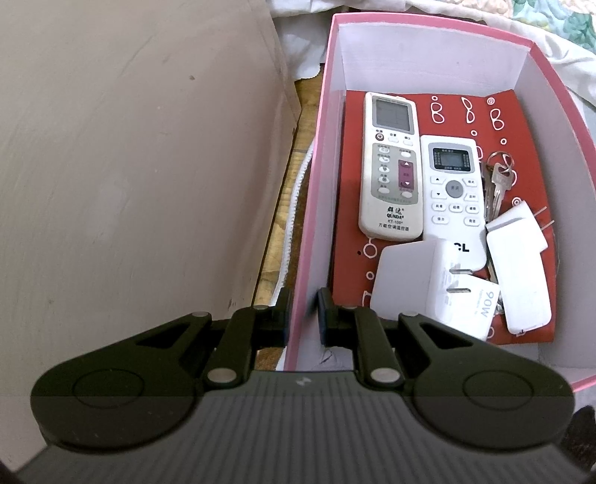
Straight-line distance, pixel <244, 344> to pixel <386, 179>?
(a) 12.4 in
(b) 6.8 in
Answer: b
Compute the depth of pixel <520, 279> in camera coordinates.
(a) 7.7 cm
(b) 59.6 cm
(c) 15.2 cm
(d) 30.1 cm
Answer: c
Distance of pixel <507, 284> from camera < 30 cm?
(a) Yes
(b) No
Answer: a
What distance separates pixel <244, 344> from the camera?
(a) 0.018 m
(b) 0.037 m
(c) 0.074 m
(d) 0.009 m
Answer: c
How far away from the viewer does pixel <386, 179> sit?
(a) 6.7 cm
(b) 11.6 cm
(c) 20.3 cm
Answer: c
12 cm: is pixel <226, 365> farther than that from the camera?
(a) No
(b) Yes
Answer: a
